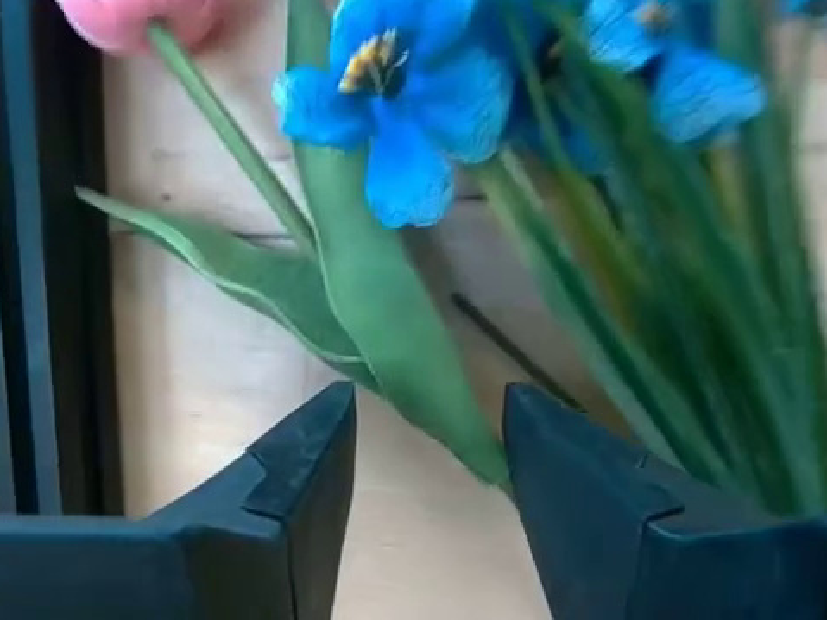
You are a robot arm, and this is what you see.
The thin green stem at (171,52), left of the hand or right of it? To reach the thin green stem at (171,52), the hand has to go left.
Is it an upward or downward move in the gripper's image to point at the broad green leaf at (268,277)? To point right at the broad green leaf at (268,277), the image-frame shift for the gripper is up.
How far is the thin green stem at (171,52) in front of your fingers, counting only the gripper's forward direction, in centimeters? The thin green stem at (171,52) lies ahead of the gripper tips, along the gripper axis, by 2.1 centimeters.
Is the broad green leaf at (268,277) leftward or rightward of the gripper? For alignment with the broad green leaf at (268,277), the direction of travel is left.
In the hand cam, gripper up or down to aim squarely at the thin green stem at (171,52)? To line up on the thin green stem at (171,52), the camera view shows the gripper should go up.
